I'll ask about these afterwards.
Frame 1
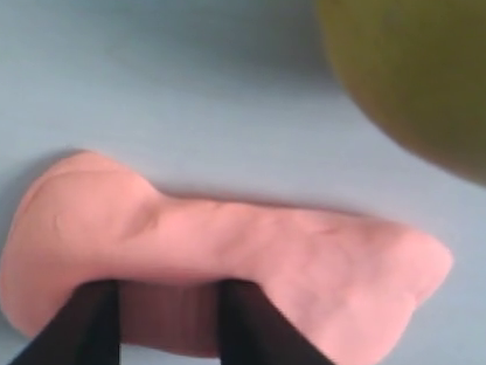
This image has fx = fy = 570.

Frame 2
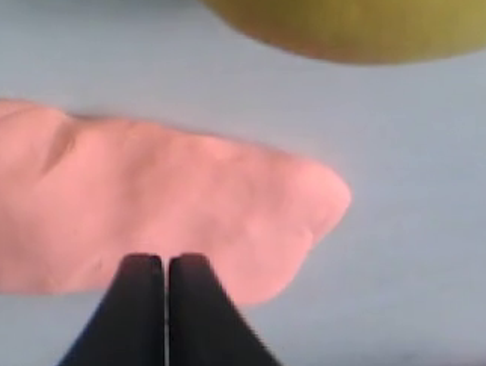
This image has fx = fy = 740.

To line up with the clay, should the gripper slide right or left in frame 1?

Right.

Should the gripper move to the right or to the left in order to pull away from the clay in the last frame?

Right.

